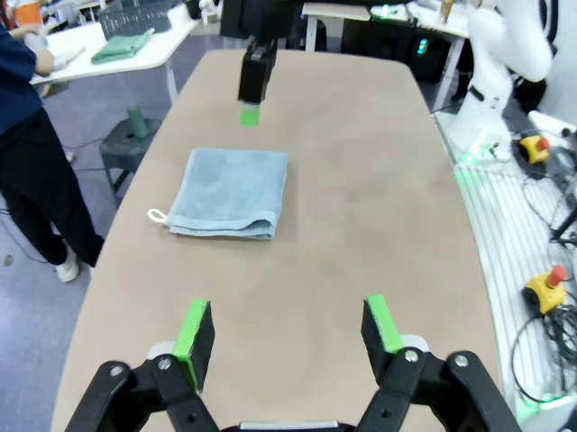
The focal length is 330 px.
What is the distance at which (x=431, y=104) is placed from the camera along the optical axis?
2257mm

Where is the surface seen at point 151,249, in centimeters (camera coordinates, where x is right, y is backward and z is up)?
(-20.3, -46.1, -4.1)

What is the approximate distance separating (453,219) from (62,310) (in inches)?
62.90

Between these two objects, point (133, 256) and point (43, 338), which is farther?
point (43, 338)

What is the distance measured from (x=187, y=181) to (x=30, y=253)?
1566 mm

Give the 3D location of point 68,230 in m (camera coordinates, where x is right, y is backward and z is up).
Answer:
(-0.823, -1.042, -0.031)

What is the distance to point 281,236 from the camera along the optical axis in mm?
484

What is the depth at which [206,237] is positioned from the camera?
0.48m

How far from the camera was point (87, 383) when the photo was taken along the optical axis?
33.5 centimetres

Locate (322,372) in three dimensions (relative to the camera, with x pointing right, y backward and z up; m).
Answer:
(0.043, -0.367, -0.181)

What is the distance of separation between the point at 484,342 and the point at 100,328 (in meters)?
0.54

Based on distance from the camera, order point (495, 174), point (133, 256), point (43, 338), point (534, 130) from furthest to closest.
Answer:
point (43, 338) → point (534, 130) → point (495, 174) → point (133, 256)

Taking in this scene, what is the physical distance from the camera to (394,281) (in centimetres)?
44.2

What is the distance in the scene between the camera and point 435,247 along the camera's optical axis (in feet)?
1.57

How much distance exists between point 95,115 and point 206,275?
7.865 feet

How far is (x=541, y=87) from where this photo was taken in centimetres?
217.3

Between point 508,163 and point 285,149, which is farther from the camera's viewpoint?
point 508,163

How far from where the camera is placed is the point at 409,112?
2.280 ft

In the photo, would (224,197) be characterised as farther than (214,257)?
Yes

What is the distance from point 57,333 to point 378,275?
1470mm

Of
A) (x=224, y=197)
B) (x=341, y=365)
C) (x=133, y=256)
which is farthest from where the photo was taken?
(x=224, y=197)

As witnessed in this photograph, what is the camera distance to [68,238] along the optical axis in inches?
42.37

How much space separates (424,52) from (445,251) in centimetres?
244.4
